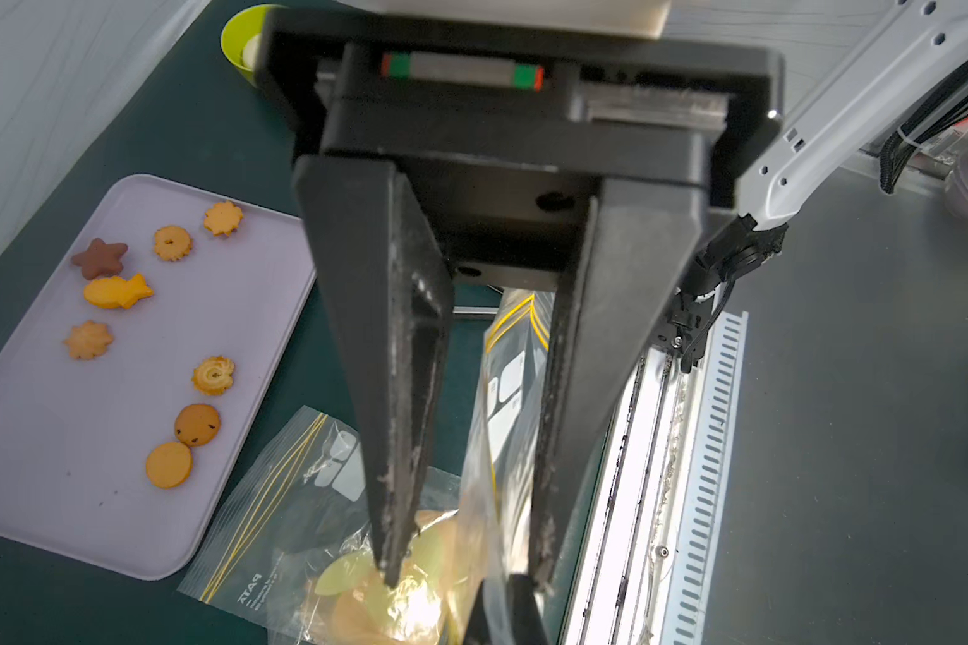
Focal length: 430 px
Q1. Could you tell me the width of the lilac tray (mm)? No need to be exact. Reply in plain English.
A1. My estimate is 277 millimeters.

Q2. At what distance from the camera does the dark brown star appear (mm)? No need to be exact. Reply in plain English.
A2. Roughly 474 millimeters from the viewpoint.

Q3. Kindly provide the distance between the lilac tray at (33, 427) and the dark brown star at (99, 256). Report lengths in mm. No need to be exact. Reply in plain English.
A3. The distance is about 180 millimeters.

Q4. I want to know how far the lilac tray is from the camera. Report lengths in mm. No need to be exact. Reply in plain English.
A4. The depth is 429 millimeters.

